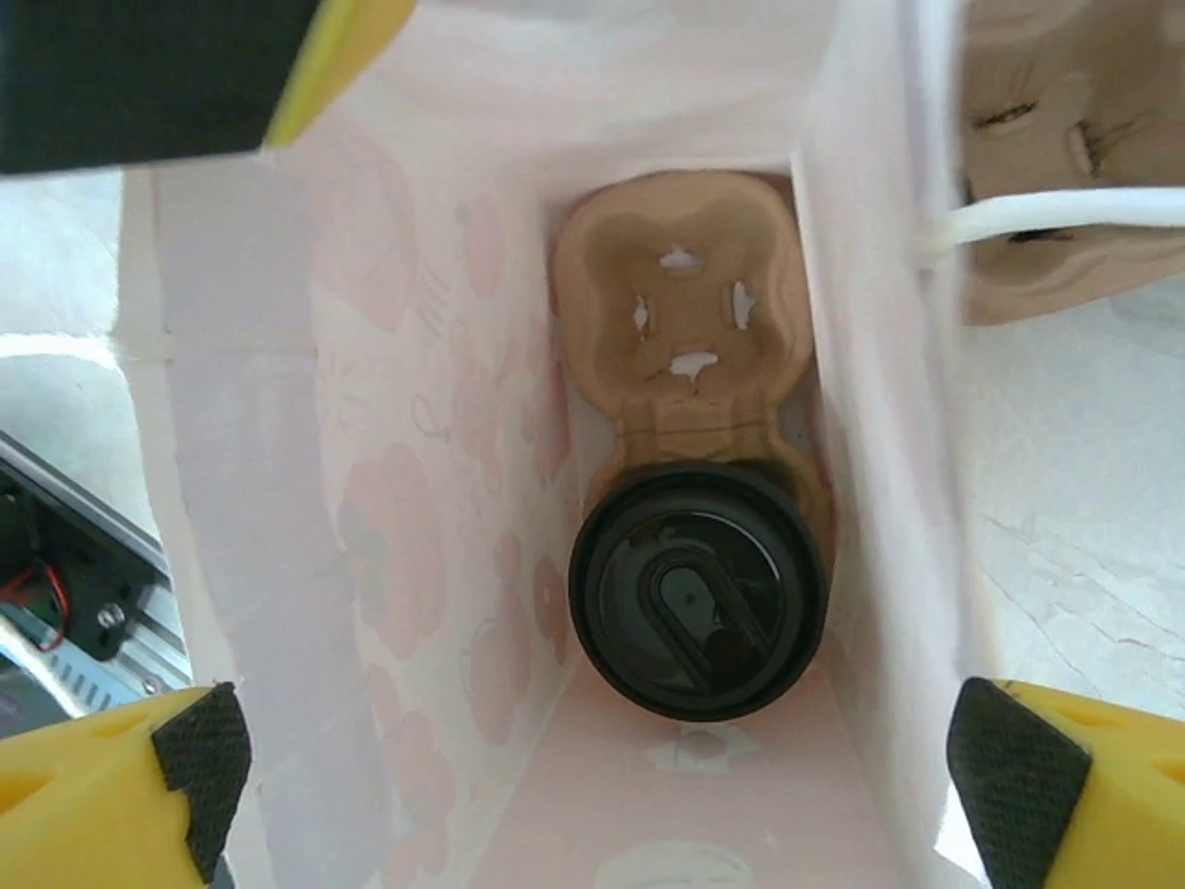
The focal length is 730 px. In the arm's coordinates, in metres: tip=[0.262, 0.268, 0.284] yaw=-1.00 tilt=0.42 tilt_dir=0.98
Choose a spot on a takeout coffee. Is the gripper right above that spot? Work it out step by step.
Takeout coffee: at (698, 588)
Where the gripper would land: (673, 522)
Error right in the picture ≈ 0.008 m
Error up in the picture ≈ -0.022 m
Picture right, in the arm's axes = (cos(yaw), sin(yaw)) = (cos(-1.00), sin(-1.00)) = (0.540, -0.841)
Picture up, in the arm's axes = (-sin(yaw), cos(yaw)) = (0.841, 0.540)
Move = error right · picture right + error up · picture up = 0.008 · (0.540, -0.841) + (-0.022) · (0.841, 0.540) = (-0.014, -0.019) m
Target = tip + move = (0.262, 0.268) + (-0.014, -0.019) = (0.248, 0.249) m
Length of the move = √((-0.014)² + (-0.019)²) = 0.024 m
Lined up (within 0.02 m)? 0.024 ≥ 0.02, so no
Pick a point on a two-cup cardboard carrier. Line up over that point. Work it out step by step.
Two-cup cardboard carrier: at (682, 315)
Where the gripper would land: (673, 522)
Error right in the picture ≈ -0.003 m
Error up in the picture ≈ 0.079 m
Picture right, in the arm's axes = (cos(yaw), sin(yaw)) = (cos(-1.00), sin(-1.00)) = (0.540, -0.841)
Picture up, in the arm's axes = (-sin(yaw), cos(yaw)) = (0.841, 0.540)
Move = error right · picture right + error up · picture up = -0.003 · (0.540, -0.841) + 0.079 · (0.841, 0.540) = (0.065, 0.045) m
Target = tip + move = (0.262, 0.268) + (0.065, 0.045) = (0.327, 0.313) m
Length of the move = √(0.065² + 0.045²) = 0.079 m
Lined up already (within 0.02 m)? 0.079 ≥ 0.02, so no
